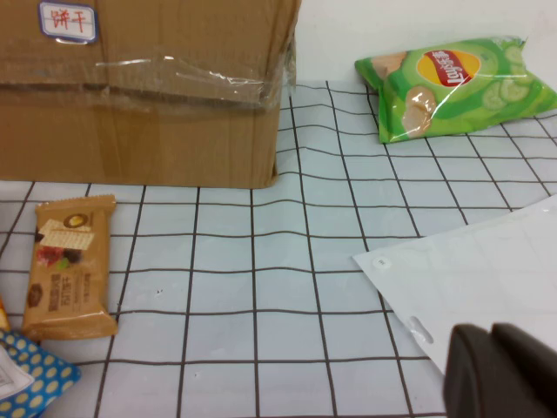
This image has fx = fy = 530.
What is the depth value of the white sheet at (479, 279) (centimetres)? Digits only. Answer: 43.0
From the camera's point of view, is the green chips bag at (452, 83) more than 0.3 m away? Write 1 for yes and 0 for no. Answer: 1
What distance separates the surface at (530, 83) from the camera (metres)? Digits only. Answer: 0.581
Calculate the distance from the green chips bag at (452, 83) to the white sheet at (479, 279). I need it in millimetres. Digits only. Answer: 229
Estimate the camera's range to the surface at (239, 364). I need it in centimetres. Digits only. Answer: 35.2
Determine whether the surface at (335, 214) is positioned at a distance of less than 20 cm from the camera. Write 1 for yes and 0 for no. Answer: 0
